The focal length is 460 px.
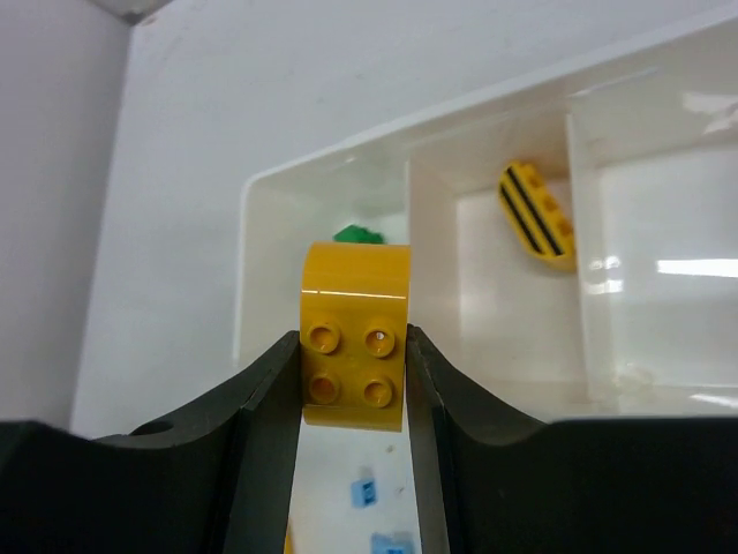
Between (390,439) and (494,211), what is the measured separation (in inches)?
6.61

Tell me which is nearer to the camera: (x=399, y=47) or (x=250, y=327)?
(x=250, y=327)

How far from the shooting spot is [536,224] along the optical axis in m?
0.24

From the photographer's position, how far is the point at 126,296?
0.58 meters

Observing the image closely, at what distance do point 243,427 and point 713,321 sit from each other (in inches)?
9.10

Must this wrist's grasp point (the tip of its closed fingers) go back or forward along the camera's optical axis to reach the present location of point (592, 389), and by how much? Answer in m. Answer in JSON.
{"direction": "forward", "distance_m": 0.069}

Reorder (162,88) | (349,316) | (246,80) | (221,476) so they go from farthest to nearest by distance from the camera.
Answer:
(162,88) > (246,80) > (349,316) > (221,476)

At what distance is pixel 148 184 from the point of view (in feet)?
1.90

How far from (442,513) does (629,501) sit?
0.148 feet

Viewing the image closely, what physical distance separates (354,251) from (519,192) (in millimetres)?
140

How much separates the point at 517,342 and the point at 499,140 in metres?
0.12

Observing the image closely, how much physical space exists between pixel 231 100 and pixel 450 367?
0.47 m

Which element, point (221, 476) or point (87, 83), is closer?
point (221, 476)

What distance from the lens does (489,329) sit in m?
0.28

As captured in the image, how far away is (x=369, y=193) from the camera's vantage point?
0.31 metres

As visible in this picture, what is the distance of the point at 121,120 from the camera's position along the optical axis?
26.02 inches

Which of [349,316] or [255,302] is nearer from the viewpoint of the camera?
[349,316]

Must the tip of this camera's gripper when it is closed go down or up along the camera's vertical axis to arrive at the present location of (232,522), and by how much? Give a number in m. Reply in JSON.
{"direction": "down", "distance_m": 0.018}

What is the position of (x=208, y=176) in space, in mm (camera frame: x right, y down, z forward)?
(-178, -114, 497)

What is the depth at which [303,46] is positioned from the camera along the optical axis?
1.401 ft

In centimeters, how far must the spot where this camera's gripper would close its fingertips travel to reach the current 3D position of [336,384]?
2.1

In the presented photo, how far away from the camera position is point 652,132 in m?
0.21

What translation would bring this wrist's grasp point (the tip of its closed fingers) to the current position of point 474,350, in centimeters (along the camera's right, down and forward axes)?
(6.9, 2.4, 13.3)

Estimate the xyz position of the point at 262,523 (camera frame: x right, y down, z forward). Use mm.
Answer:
(-21, 48, 89)

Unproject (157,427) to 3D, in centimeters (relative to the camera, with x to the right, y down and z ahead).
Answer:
(-3.5, 2.4, 7.5)

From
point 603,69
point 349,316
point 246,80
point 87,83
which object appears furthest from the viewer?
point 87,83

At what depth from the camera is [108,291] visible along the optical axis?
60.8cm
